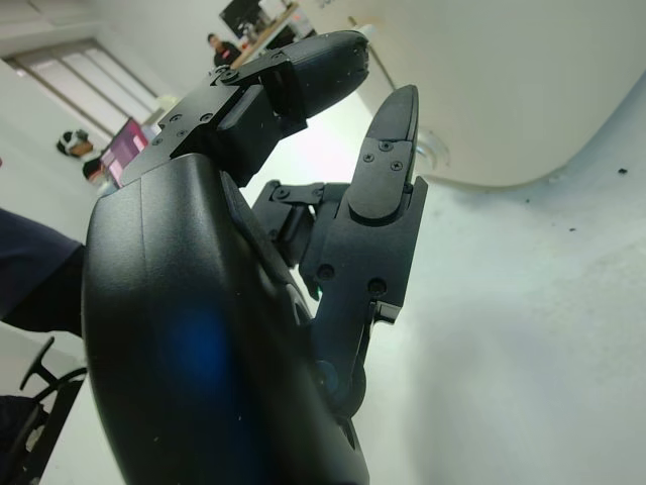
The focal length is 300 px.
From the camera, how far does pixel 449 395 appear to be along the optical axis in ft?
0.416

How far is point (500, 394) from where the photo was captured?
4.52 inches

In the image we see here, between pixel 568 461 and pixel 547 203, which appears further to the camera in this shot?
pixel 547 203

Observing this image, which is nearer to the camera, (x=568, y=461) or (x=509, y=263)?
(x=568, y=461)

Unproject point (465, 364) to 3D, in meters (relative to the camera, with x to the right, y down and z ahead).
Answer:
(0.065, 0.056, 0.129)

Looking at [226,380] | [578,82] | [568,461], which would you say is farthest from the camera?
[578,82]

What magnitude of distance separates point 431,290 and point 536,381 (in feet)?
0.199

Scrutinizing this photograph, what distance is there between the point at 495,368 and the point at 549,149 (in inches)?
4.04

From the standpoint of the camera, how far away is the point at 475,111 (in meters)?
0.135

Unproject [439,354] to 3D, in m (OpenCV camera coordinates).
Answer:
(0.058, 0.056, 0.140)

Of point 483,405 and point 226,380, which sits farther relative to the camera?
point 483,405

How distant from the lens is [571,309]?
0.113 metres

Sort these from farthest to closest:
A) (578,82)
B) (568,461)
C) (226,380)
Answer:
(578,82)
(568,461)
(226,380)

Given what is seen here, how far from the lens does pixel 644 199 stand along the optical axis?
115 mm

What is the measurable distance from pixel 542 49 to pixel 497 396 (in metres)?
0.136

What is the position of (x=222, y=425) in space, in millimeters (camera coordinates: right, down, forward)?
(-11, 23, 36)

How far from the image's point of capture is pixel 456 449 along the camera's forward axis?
114 millimetres

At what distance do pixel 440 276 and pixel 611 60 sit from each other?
0.120 m

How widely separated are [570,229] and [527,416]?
0.261 feet

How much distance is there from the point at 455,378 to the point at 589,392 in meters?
0.046

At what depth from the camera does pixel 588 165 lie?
5.44 inches

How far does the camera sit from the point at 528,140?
0.138m

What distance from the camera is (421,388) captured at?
0.137 m
